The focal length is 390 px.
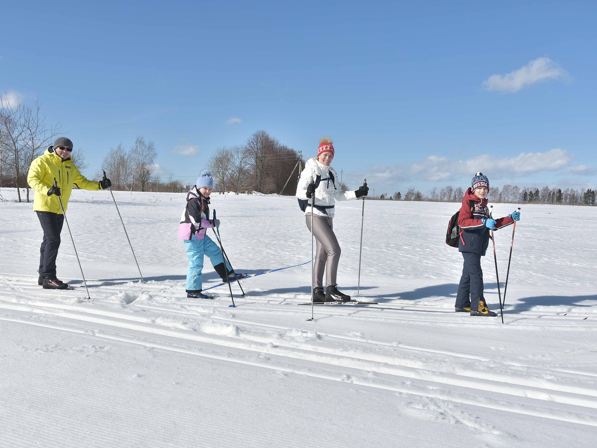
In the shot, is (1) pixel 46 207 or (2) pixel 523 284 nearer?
(1) pixel 46 207

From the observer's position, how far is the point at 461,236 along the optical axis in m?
4.67

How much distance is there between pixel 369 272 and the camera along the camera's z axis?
748 cm

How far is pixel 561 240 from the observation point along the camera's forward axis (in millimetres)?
13776

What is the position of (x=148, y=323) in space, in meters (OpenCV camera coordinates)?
(-1.44, 0.95, 3.70)

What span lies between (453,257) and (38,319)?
8906 millimetres

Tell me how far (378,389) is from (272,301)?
252 cm

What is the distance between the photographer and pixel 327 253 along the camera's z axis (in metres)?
5.02

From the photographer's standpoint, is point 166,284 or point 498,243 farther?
point 498,243

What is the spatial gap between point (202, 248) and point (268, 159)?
58.1 metres

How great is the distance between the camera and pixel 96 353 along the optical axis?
9.50 ft

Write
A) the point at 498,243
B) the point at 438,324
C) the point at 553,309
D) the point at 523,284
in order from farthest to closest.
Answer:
the point at 498,243
the point at 523,284
the point at 553,309
the point at 438,324

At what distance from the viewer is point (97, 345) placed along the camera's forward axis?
3.06m

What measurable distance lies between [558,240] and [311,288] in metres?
11.9

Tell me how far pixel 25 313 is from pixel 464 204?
4.93 m

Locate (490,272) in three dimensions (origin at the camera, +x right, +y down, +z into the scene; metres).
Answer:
(3.83, 0.97, 7.91)

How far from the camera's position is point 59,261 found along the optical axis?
24.0 feet

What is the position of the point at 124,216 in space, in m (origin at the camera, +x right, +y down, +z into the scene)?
(-7.70, -0.34, 17.10)

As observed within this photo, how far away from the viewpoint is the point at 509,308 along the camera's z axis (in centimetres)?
510

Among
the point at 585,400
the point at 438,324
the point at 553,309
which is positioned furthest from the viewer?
the point at 553,309

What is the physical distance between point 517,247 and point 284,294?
9.26 meters

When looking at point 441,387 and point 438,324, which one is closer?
point 441,387

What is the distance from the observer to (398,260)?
8906 mm
